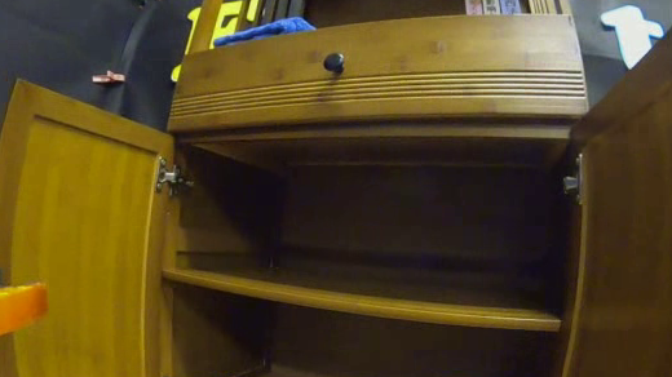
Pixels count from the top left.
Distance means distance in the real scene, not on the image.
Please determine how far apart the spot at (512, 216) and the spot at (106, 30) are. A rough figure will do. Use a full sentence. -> Going straight from the spot at (512, 216) to the spot at (106, 30) covers 1336 millimeters.
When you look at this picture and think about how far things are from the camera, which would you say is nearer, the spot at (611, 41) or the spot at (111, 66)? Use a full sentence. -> Weighing the spot at (611, 41) against the spot at (111, 66) for camera distance, the nearer is the spot at (611, 41).
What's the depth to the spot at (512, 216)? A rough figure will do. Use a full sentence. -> In camera coordinates, the spot at (512, 216) has a depth of 722 millimeters.
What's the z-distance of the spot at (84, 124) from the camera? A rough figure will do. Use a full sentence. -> The spot at (84, 124) lies at roughly 431 millimeters from the camera.
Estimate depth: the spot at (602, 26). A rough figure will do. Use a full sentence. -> By my estimate, the spot at (602, 26) is 829 millimeters from the camera.
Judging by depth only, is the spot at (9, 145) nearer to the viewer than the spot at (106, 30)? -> Yes
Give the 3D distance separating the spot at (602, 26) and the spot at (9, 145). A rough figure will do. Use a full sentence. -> The 3D distance between the spot at (602, 26) and the spot at (9, 145) comes to 1216 millimeters.
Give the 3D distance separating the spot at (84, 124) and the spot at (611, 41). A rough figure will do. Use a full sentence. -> Going straight from the spot at (84, 124) to the spot at (611, 41) covers 1118 millimeters.
